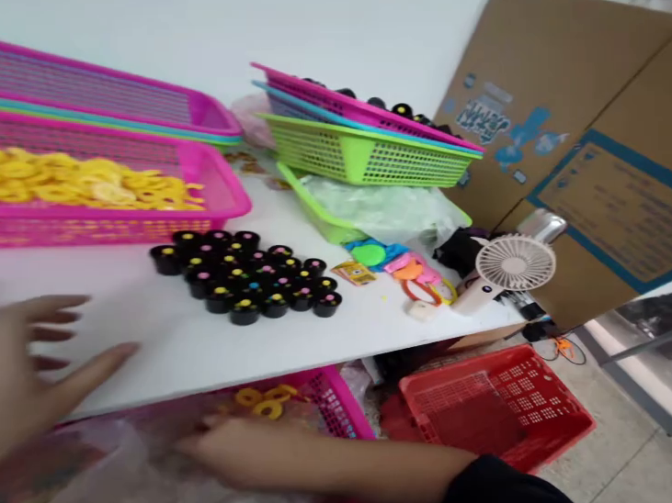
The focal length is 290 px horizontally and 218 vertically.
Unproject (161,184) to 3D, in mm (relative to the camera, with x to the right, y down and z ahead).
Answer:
(-241, -127, 566)

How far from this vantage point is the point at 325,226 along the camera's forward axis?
21.34 inches

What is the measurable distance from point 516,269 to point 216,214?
41.8 cm

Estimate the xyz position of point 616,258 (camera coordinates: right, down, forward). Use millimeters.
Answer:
(443, 8, 358)

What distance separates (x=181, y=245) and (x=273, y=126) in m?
0.277

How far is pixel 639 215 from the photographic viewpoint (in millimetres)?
334

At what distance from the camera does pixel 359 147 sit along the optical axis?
417 millimetres

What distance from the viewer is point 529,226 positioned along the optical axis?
0.360 meters

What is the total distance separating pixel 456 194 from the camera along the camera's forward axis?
779mm

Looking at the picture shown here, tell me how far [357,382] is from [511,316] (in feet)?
1.969

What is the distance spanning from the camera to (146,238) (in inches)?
18.03

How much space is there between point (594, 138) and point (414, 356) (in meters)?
1.001

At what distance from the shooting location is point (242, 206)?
468mm

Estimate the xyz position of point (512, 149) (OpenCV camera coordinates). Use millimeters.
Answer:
(367, -289, 567)

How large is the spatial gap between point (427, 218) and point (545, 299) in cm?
35.7

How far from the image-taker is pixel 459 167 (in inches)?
21.28

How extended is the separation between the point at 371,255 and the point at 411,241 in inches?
3.46

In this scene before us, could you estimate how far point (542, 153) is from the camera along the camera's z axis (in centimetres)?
49.1
